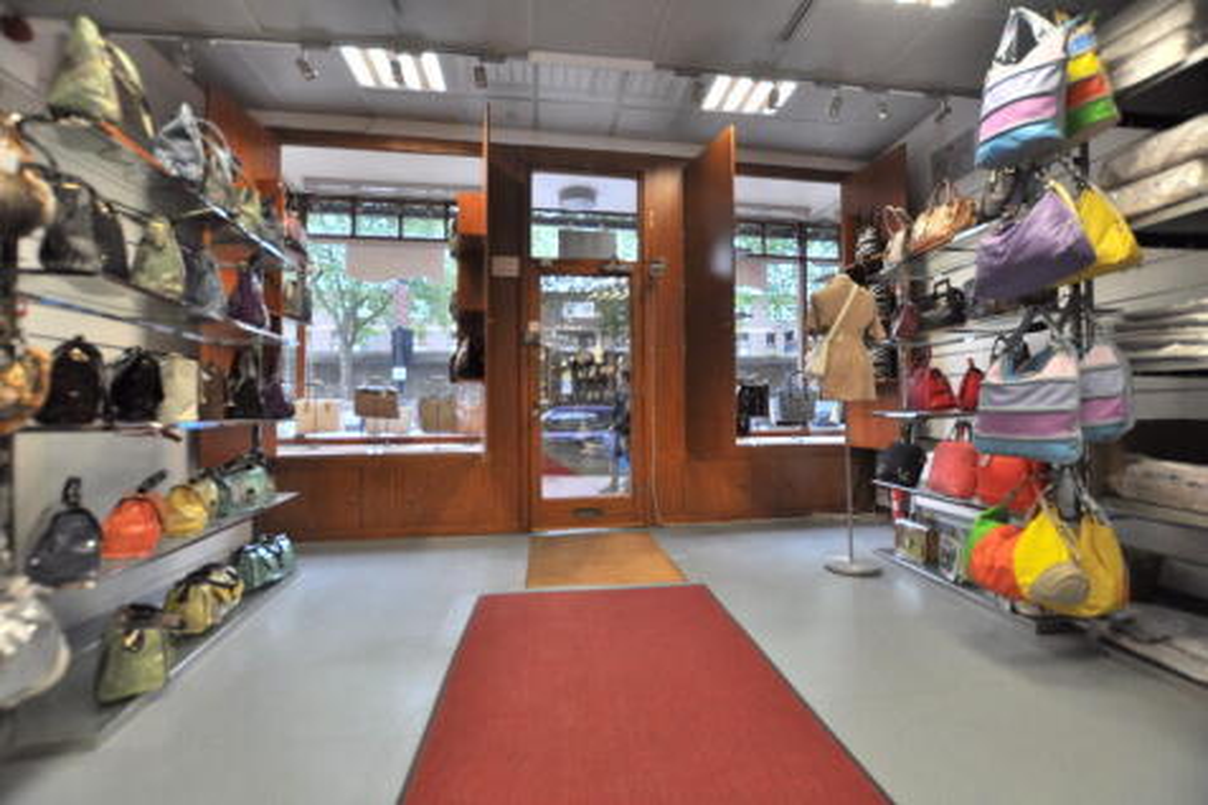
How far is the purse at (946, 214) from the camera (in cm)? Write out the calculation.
Opposite edges: (958, 188), (911, 253)
Actual size ≈ 41.5 cm
Apparent size = √((958 - 911)² + (253 - 188)²) = 80 px
Focal length ≈ 500 px
Distance = focal length · actual size / apparent size = 500 · 41.5 / 80 = 259.4 cm
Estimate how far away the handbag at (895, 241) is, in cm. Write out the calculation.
Opposite edges: (895, 205), (897, 267)
Actual size ≈ 38.6 cm
Apparent size = √((897 - 895)² + (267 - 205)²) = 62 px
Distance = focal length · actual size / apparent size = 500 · 38.6 / 62 = 311.3 cm
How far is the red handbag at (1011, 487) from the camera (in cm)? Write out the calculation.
Opposite edges: (976, 484), (1039, 484)
Actual size ≈ 27.6 cm
Apparent size = 1039 - 976 = 63 px
Distance = focal length · actual size / apparent size = 500 · 27.6 / 63 = 219.0 cm
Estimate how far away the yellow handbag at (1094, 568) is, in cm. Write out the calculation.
Opposite edges: (1087, 512), (1087, 619)
Actual size ≈ 43.6 cm
Apparent size = 619 - 512 = 107 px
Distance = focal length · actual size / apparent size = 500 · 43.6 / 107 = 203.7 cm
